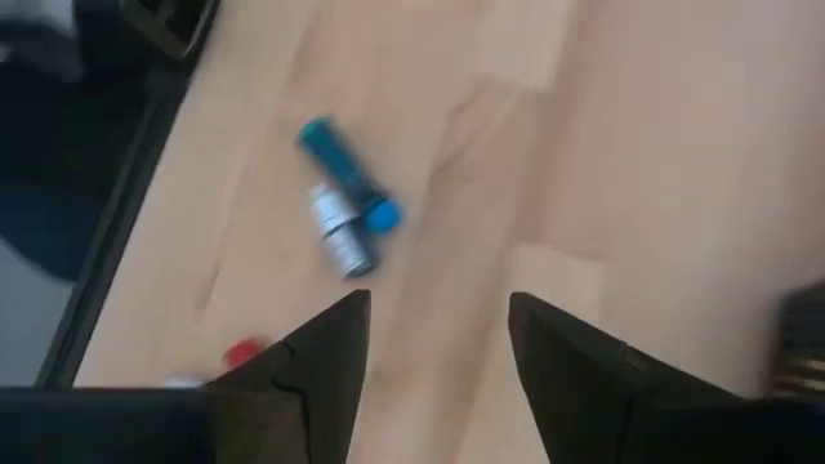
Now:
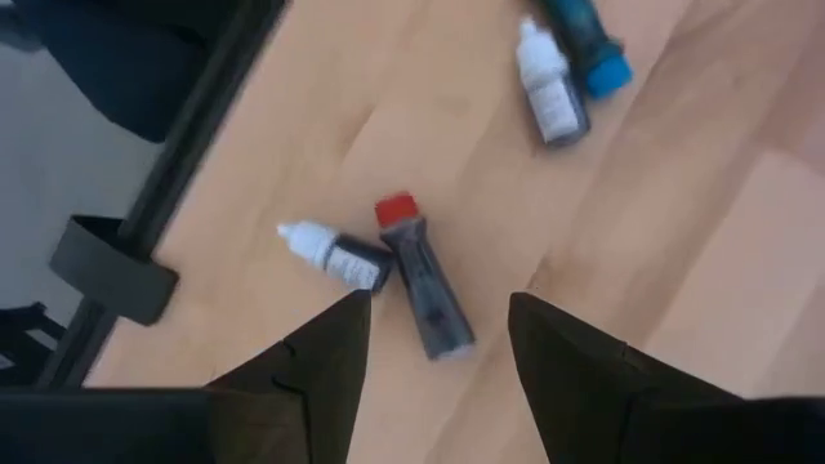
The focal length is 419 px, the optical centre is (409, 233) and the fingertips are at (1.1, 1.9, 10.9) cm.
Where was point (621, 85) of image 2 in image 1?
[392, 225]
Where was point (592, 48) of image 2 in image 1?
[362, 200]
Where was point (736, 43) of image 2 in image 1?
[480, 168]
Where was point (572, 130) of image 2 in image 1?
[360, 264]
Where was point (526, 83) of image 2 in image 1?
[324, 232]
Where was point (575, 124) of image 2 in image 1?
[361, 259]
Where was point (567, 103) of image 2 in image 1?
[354, 244]
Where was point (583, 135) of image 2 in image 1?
[375, 264]
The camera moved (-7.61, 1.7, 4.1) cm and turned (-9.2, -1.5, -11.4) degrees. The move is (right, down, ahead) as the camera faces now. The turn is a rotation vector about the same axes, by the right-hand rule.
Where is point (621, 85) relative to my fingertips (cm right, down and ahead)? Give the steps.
In image 1: (392, 225)
Lens distortion: small
With the camera's turn undone = (392, 225) rotated by (9.2, 1.5, 11.4) degrees = (411, 155)
Shift in x = 411 - 621 = -210 px
Pixels from centre = 411 - 409 = 2 px
Depth = (focal length · move right - pixels from centre · move ahead) / shift = (419 · (-7.61) - 2 · 4.1) / (-210) = (-3188.59 - 8.2) / (-210) = -3196.79 / (-210) = 15.2 cm
Right of the camera = (x - centre x) · depth / focal length = (621 - 409) · 15.2 / 419 = 7.7 cm
Down from the camera = (y - centre y) · depth / focal length = (85 - 233) · 15.2 / 419 = -5.4 cm
From the fingertips = (right, down, depth) - fingertips = (7.7, -5.4, 15.2) - (1.1, 1.9, 10.9) = (6.6, -7.3, 4.3) cm
Between the fingers? no
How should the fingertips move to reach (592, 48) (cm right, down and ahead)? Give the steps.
In image 1: (362, 200)
Lens distortion: small
With the camera's turn undone = (362, 200) rotated by (9.2, 1.5, 11.4) degrees = (386, 124)
Shift in x = 386 - 592 = -206 px
Pixels from centre = 386 - 409 = -23 px
Depth = (focal length · move right - pixels from centre · move ahead) / shift = (419 · (-7.61) - (-23) · 4.1) / (-206) = (-3188.59 - (-94.3)) / (-206) = -3094.29 / (-206) = 15.0 cm
Right of the camera = (x - centre x) · depth / focal length = (592 - 409) · 15.0 / 419 = 6.6 cm
Down from the camera = (y - centre y) · depth / focal length = (48 - 233) · 15.0 / 419 = -6.6 cm
From the fingertips = (right, down, depth) - fingertips = (6.6, -6.6, 15.0) - (1.1, 1.9, 10.9) = (5.5, -8.5, 4.1) cm
Between the fingers? no
